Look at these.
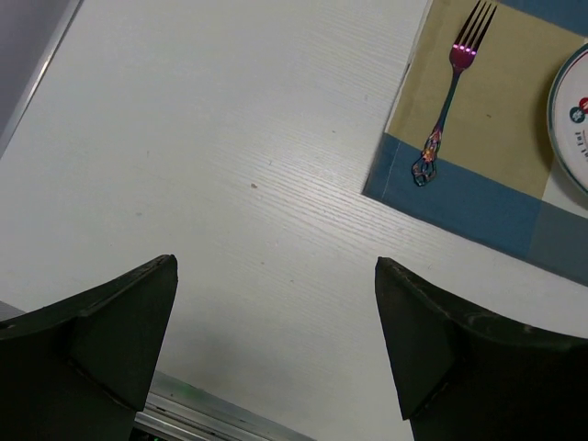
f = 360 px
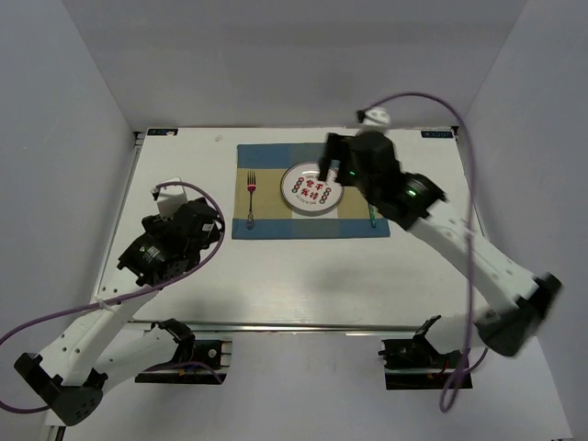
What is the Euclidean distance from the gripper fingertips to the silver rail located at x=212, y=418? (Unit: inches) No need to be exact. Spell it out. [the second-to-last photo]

eleven inches

